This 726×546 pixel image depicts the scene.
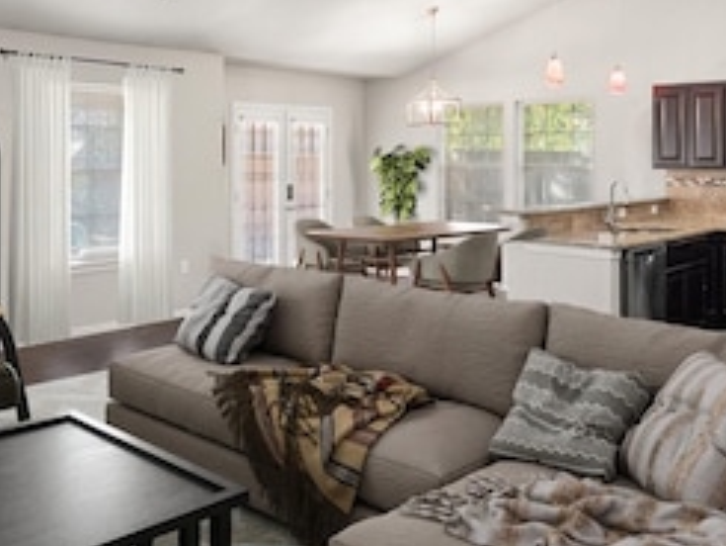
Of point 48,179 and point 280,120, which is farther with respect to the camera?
point 280,120

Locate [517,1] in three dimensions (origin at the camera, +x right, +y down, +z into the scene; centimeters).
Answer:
(142, -256, 816)

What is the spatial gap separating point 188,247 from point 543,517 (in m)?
5.75

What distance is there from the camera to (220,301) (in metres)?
4.09

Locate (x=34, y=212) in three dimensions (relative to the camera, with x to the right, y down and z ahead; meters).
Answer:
(-2.44, -0.45, 6.25)

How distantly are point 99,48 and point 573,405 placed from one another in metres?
5.19

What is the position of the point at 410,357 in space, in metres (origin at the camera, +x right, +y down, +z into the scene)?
(0.17, 0.32, 3.55)

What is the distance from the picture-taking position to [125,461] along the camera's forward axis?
2904 mm

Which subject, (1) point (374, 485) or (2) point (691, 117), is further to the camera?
(2) point (691, 117)

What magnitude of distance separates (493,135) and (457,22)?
1346 millimetres

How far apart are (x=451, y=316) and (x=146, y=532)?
151 centimetres

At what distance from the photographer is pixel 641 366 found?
294cm

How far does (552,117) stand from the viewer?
8.73 metres

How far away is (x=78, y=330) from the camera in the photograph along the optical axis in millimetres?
6780

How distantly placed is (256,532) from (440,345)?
978 millimetres

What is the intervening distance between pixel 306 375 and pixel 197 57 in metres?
4.81

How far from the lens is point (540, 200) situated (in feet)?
29.3

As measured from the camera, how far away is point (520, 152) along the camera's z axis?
8973mm

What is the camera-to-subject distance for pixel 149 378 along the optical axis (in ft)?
12.6

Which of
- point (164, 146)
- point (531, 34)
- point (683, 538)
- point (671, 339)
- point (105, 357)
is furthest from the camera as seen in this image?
point (531, 34)

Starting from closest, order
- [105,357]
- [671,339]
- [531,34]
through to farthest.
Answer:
1. [671,339]
2. [105,357]
3. [531,34]

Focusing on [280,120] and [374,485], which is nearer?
[374,485]

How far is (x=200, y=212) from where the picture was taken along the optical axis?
776cm
